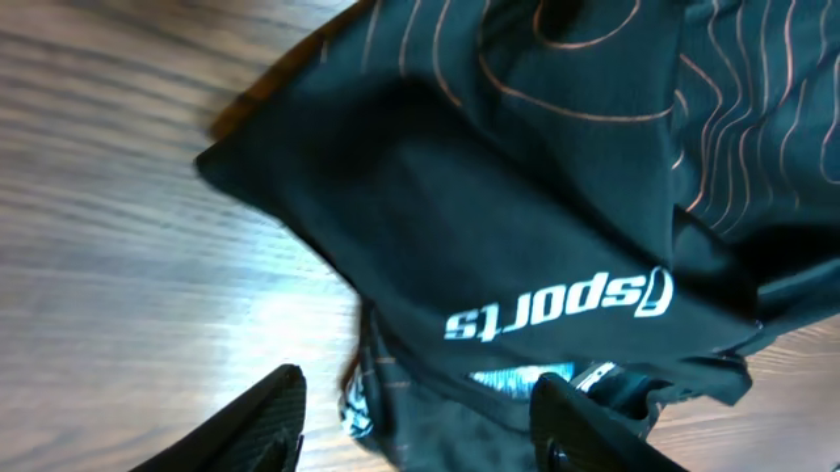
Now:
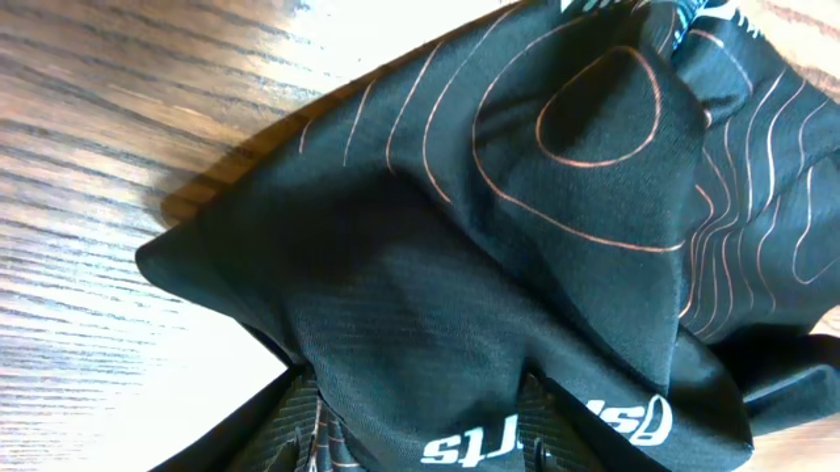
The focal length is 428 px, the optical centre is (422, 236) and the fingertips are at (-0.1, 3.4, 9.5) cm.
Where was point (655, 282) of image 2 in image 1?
[647, 151]
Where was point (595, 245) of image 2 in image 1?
[590, 124]
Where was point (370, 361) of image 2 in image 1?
[392, 245]
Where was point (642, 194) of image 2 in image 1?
[630, 67]
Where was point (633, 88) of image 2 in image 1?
out of view
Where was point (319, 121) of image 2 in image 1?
[338, 34]
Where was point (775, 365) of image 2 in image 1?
[795, 261]
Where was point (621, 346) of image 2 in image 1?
[621, 221]
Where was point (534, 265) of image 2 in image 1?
[538, 153]
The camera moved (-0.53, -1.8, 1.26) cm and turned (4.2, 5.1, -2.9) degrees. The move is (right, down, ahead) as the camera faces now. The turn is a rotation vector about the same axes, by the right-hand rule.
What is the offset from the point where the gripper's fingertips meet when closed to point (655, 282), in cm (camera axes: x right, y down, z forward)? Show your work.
Same point in image 1: (647, 151)
Lens distortion: small
With the camera's turn undone = (647, 151) rotated by (-4.2, -5.1, 2.9) degrees = (601, 196)
Shift in y = 196 - 282 = -86 px
Pixels from centre = 196 - 236 = -40 px
Depth = (focal length · move down - pixels from centre · move ahead) / shift = (428 · (-1.8) - (-40) · 1.26) / (-86) = (-770.4 - (-50.4)) / (-86) = -720 / (-86) = 8.4 cm
Right of the camera = (x - centre x) · depth / focal length = (655 - 422) · 8.4 / 428 = 4.6 cm
Down from the camera = (y - centre y) · depth / focal length = (282 - 236) · 8.4 / 428 = 0.9 cm
From the fingertips = (right, down, depth) - fingertips = (4.6, 0.9, 8.4) - (-0.1, 3.4, 9.5) = (4.7, -2.5, -1.1) cm
Between the fingers? no
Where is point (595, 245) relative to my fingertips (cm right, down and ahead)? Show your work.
Same point in image 1: (590, 124)
Lens distortion: small
With the camera's turn undone = (590, 124) rotated by (-4.2, -5.1, 2.9) degrees = (550, 167)
Shift in y = 167 - 245 = -78 px
Pixels from centre = 167 - 236 = -69 px
Depth = (focal length · move down - pixels from centre · move ahead) / shift = (428 · (-1.8) - (-69) · 1.26) / (-78) = (-770.4 - (-86.94)) / (-78) = -683.46 / (-78) = 8.8 cm
Right of the camera = (x - centre x) · depth / focal length = (595 - 422) · 8.8 / 428 = 3.6 cm
Down from the camera = (y - centre y) · depth / focal length = (245 - 236) · 8.8 / 428 = 0.2 cm
From the fingertips = (right, down, depth) - fingertips = (3.6, 0.2, 8.8) - (-0.1, 3.4, 9.5) = (3.7, -3.2, -0.7) cm
Between the fingers? no
